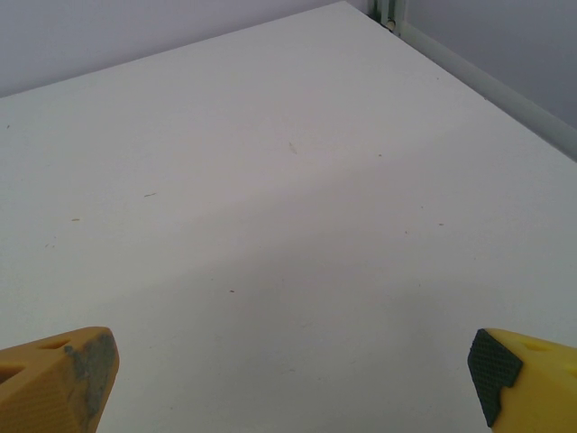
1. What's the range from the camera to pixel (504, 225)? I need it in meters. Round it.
0.20m.
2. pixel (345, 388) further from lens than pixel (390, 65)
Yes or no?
No.
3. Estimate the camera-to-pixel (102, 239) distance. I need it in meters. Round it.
0.23m.
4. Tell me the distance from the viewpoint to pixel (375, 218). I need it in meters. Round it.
0.21m.
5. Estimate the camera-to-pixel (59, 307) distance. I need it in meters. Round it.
0.20m.
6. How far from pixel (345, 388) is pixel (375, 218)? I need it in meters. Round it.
0.10m.
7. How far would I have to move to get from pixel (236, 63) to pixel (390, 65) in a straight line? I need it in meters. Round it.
0.15m.
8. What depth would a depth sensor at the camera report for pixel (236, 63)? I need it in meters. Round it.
0.36m.
